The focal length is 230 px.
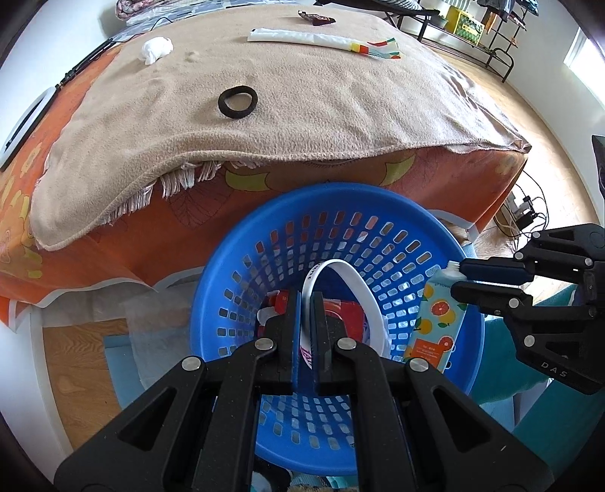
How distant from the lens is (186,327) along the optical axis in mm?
355

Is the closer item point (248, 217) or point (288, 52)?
point (248, 217)

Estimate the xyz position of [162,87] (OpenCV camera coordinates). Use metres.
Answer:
(-0.138, -0.148, 0.162)

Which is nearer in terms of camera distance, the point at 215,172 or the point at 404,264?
the point at 215,172

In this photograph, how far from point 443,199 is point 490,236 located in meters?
0.361

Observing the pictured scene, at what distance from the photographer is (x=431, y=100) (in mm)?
198

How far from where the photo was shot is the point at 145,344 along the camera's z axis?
1.080ft

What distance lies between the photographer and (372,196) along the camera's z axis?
0.652 ft

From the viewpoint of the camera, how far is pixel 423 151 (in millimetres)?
176

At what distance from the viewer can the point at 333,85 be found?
0.586ft

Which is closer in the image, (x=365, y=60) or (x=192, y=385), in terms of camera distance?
(x=192, y=385)

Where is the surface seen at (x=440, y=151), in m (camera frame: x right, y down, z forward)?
(0.129, -0.082, 0.181)

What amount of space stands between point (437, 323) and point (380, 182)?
0.438ft

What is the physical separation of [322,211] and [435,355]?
157 mm

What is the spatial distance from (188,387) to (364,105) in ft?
0.707

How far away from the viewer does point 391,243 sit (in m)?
0.243

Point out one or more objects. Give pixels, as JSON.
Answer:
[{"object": "white band", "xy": [350, 280]}]

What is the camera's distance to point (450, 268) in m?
0.140
